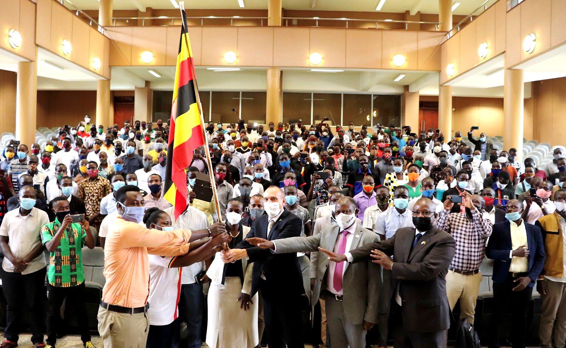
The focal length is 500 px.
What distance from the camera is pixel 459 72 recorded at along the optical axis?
1797 centimetres

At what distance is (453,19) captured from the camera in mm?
25484

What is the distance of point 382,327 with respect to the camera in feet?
18.4

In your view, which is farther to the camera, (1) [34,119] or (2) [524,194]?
(1) [34,119]

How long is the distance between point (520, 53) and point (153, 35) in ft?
43.1

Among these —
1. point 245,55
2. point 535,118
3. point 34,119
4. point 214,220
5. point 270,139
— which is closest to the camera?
point 214,220

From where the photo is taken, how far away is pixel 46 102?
26000 mm

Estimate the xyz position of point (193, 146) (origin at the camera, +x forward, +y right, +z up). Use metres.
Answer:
(3.77, -0.67, 0.20)

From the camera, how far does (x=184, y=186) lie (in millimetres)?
3838

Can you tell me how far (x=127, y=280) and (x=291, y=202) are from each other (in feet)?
11.3

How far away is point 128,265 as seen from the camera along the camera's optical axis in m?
3.62

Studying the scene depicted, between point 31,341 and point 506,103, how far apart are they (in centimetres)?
1422

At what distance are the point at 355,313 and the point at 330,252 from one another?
2.03 feet

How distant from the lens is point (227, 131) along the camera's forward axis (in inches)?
588

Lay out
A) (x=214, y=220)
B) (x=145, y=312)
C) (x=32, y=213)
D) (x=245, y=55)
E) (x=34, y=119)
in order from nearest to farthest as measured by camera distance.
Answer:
(x=145, y=312), (x=32, y=213), (x=214, y=220), (x=34, y=119), (x=245, y=55)

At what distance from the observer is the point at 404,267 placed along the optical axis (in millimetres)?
4184

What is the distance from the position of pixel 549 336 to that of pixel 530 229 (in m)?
1.28

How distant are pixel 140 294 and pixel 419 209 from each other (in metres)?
2.38

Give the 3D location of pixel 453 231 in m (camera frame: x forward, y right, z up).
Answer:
(5.73, 1.94, -0.65)

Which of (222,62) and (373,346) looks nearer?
(373,346)

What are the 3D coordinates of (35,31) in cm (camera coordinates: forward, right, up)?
(1510, -746, 430)

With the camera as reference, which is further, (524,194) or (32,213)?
(524,194)

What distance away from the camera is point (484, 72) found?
18234 millimetres
